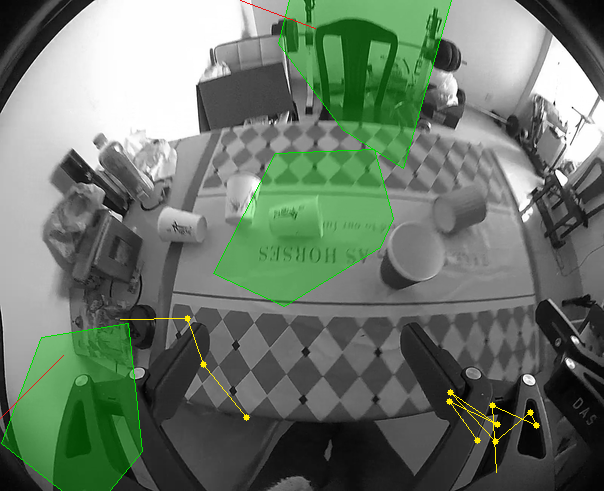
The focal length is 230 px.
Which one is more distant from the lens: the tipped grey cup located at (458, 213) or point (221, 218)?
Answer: point (221, 218)
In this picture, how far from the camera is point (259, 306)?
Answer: about 39.6cm
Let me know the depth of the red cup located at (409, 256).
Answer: about 31.1cm
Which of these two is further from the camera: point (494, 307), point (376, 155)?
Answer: point (376, 155)
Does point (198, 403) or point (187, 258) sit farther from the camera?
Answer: point (187, 258)
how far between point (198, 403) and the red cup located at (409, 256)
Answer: about 43.8cm
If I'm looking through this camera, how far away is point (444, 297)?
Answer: about 37.8cm
